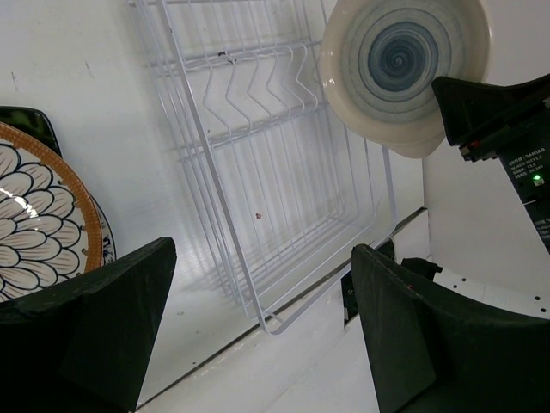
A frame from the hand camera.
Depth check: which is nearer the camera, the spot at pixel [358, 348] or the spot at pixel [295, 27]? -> spot at pixel [295, 27]
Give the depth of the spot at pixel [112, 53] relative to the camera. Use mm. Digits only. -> 344
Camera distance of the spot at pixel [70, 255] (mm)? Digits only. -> 289
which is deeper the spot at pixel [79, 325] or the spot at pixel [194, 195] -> spot at pixel [194, 195]
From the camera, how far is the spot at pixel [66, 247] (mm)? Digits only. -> 289
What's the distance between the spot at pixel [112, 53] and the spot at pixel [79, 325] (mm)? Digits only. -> 348
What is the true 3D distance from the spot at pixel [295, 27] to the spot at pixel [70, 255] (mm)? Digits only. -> 444
